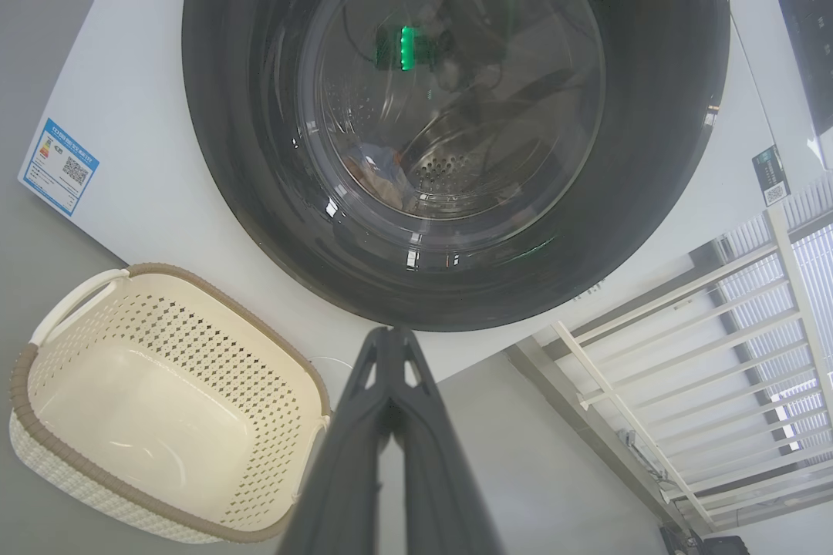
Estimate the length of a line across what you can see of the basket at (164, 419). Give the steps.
Physical size ≈ 24.6 cm
Edges: (112, 516), (230, 299)
Size in the image = √((230 − 112)² + (516 − 299)²) = 247 px
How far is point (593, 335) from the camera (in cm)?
177.8
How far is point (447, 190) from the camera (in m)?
0.419
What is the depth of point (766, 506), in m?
2.384
